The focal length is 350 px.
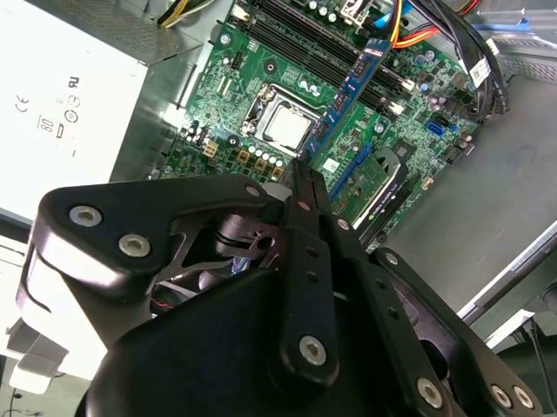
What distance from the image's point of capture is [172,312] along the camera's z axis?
6.8 centimetres

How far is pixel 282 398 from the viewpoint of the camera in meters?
0.06

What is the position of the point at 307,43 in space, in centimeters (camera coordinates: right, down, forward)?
(2.5, -13.5, 28.4)

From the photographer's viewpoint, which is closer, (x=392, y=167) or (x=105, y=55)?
(x=105, y=55)

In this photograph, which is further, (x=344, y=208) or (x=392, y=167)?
(x=344, y=208)

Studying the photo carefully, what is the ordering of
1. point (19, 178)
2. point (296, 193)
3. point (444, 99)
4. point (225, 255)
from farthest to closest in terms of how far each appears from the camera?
point (444, 99), point (19, 178), point (296, 193), point (225, 255)

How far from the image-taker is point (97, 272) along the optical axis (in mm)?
69

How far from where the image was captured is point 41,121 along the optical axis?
17.2 cm

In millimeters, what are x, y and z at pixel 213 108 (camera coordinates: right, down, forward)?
(-58, -88, 311)

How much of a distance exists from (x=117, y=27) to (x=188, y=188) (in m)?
0.15

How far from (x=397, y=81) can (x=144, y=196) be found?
0.26 meters

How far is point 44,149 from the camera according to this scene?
0.589ft

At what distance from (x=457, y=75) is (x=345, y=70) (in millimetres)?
99

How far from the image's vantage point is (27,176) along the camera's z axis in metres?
0.19

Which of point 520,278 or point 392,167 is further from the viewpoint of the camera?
point 392,167

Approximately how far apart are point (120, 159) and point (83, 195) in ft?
0.40

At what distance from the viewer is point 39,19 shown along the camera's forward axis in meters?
0.15

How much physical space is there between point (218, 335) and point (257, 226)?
5.6 centimetres

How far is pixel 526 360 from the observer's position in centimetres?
101.2

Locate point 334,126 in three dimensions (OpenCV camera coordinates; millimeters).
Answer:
(29, -41, 176)

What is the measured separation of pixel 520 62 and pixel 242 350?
0.31m

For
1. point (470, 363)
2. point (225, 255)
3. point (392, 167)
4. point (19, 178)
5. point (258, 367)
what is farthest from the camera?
point (392, 167)

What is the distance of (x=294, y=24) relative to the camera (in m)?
0.27
